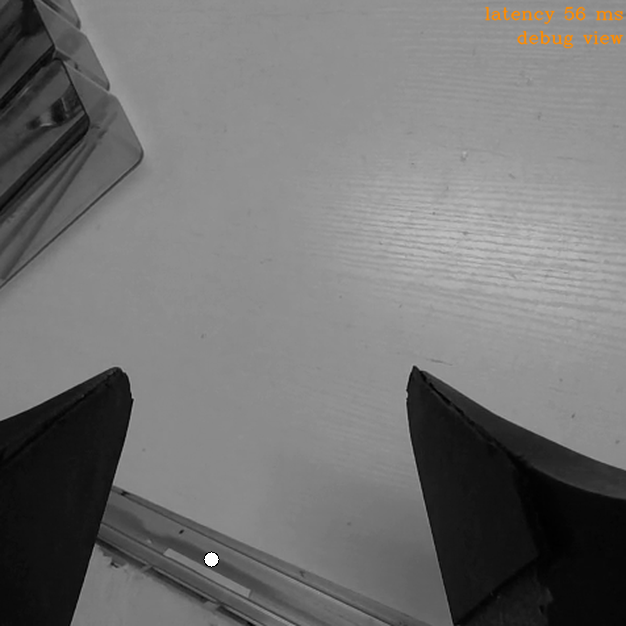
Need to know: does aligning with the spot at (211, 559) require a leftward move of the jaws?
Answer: yes
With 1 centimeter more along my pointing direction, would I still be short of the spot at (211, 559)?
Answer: yes
